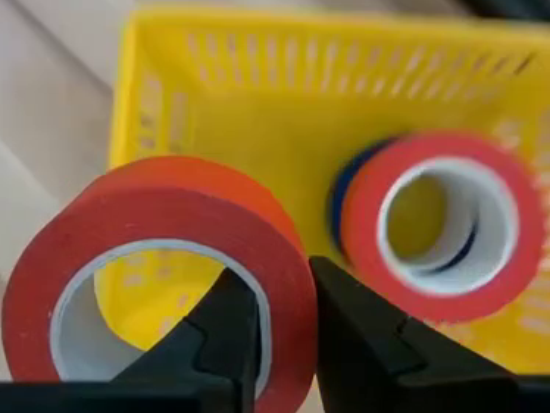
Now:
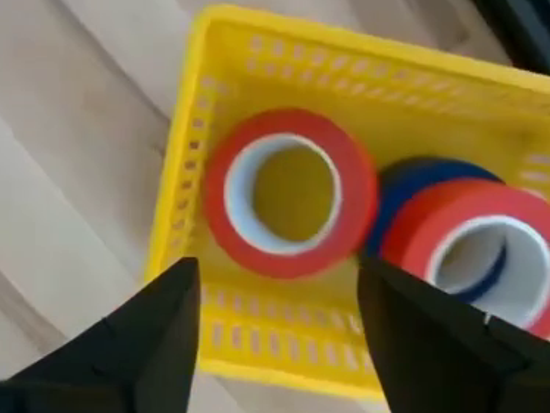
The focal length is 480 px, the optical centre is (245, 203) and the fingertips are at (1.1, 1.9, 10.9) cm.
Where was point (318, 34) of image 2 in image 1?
[252, 16]
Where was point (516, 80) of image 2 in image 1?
[462, 35]
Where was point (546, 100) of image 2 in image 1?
[495, 55]
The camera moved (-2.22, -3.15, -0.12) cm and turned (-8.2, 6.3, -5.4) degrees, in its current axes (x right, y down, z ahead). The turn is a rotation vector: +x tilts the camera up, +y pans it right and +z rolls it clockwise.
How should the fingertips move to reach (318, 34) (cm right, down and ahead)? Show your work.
Match in image 1: (252, 16)
Lens distortion: small
Without the rotation = (252, 16) rotated by (8.2, -6.3, 5.4) degrees = (220, -70)
Shift in y = -70 - 34 = -104 px
Pixels from centre = -70 - 203 = -273 px
Depth = (focal length * move down - pixels from centre * move ahead) / shift = (480 * (-3.15) - (-273) * (-0.12)) / (-104) = (-1512 - 32.76) / (-104) = -1544.76 / (-104) = 14.9 cm
Right of the camera = (x - centre x) * depth / focal length = (318 - 245) * 14.9 / 480 = 2.3 cm
Down from the camera = (y - centre y) * depth / focal length = (34 - 203) * 14.9 / 480 = -5.2 cm
From the fingertips = (right, down, depth) - fingertips = (2.3, -5.2, 14.9) - (1.1, 1.9, 10.9) = (1.2, -7.1, 4.0) cm
Between the fingers? no
